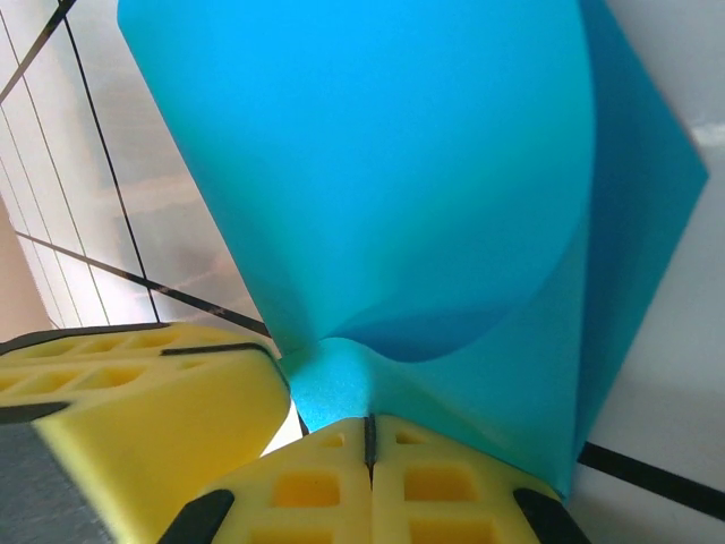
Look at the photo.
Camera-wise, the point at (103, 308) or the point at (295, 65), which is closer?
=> the point at (295, 65)
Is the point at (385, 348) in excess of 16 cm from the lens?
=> no
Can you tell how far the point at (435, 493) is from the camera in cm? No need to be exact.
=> 7 cm
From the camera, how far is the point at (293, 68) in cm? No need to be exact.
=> 8 cm
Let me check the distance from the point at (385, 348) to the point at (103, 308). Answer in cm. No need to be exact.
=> 24 cm
